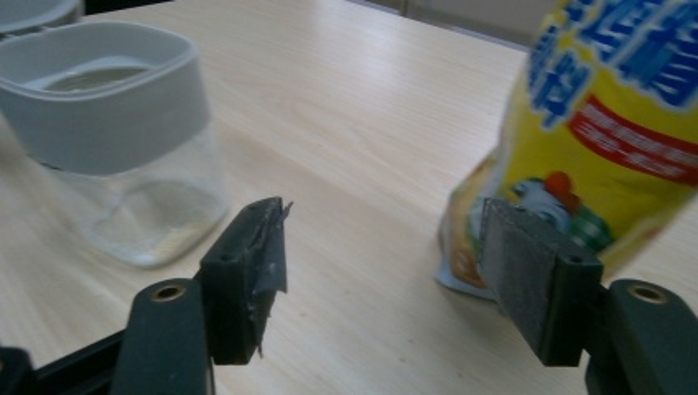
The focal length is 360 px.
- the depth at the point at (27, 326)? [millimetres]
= 172
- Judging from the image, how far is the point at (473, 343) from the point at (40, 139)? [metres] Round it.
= 0.21
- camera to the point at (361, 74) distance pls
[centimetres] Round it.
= 40
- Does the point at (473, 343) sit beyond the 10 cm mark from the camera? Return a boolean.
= true
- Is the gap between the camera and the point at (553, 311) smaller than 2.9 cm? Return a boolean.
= false
